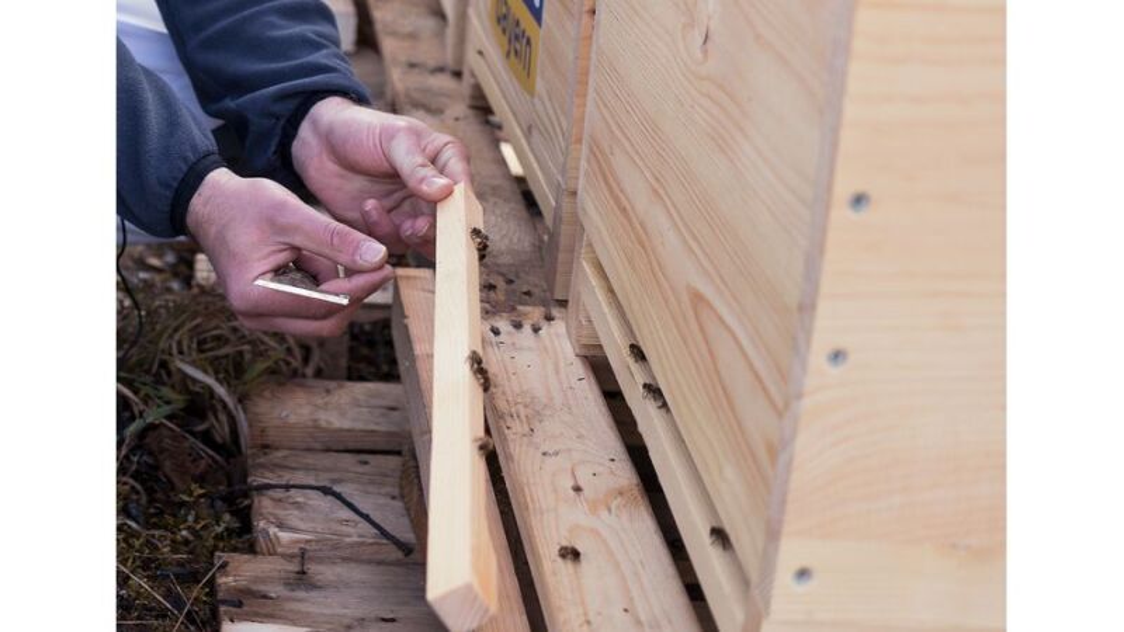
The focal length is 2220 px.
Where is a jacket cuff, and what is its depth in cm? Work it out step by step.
Location: (297, 127)
Edges: (283, 183), (335, 90)
Apparent size = √((335 − 283)² + (183 − 90)²) = 107 px
True size ≈ 8.5 cm
Distance from the camera = focal length × true size / apparent size = 2220 × 8.5 / 107 = 176.4 cm
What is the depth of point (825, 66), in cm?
111.6
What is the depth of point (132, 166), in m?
1.67
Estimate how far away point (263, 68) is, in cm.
180.0
